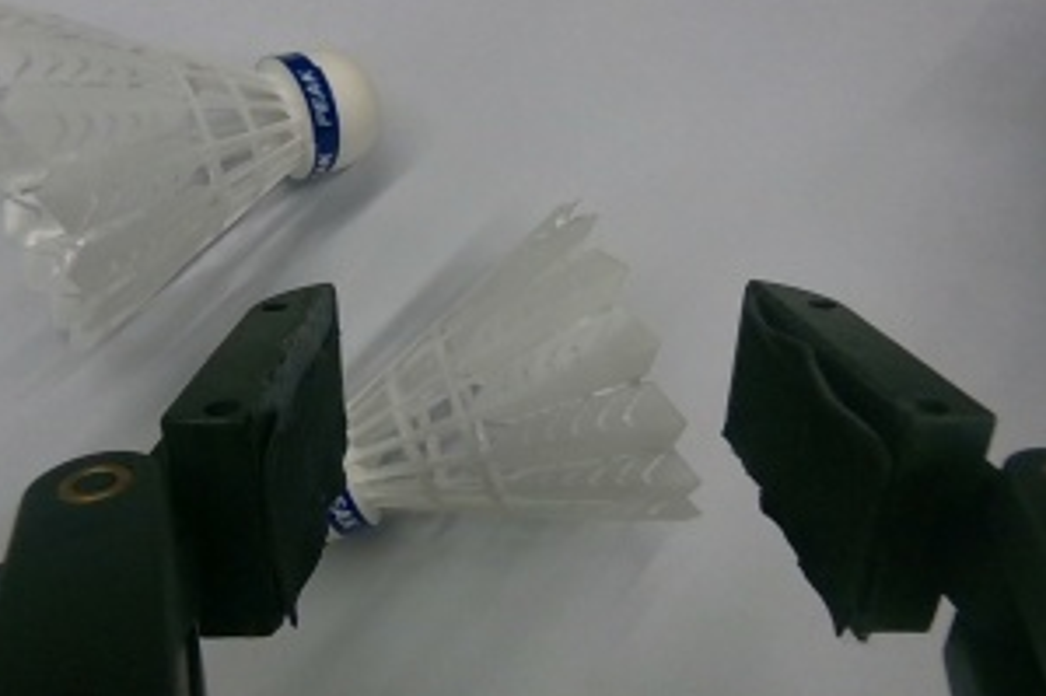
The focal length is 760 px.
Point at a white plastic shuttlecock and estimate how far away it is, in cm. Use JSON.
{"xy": [516, 421], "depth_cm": 12.6}
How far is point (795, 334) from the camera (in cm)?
9.3
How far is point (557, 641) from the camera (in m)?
0.160
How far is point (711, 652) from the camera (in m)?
0.165
